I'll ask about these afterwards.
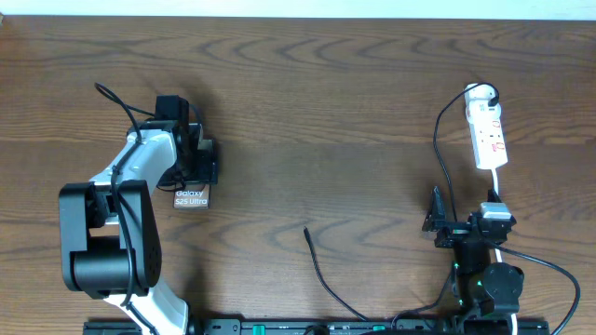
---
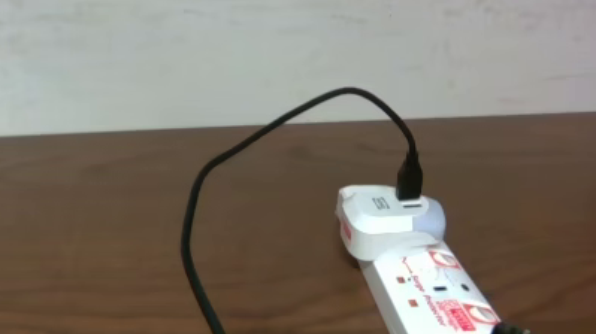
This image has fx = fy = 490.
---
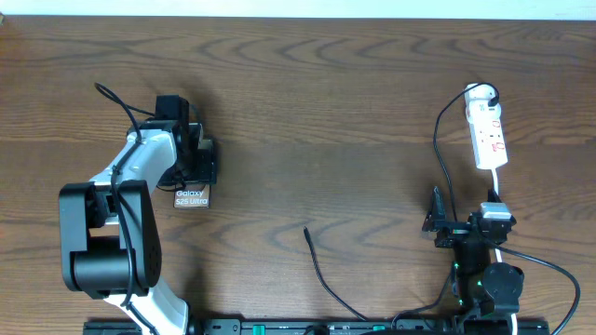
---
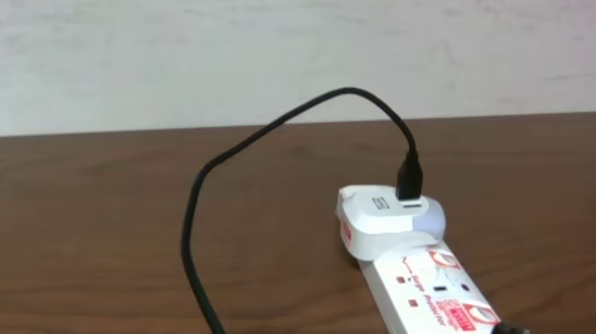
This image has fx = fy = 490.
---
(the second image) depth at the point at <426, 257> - 354 mm
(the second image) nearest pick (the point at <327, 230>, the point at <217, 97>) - the point at <327, 230>
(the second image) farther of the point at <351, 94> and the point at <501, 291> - the point at <351, 94>
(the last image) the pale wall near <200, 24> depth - 562 mm
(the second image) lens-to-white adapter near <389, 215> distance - 369 mm
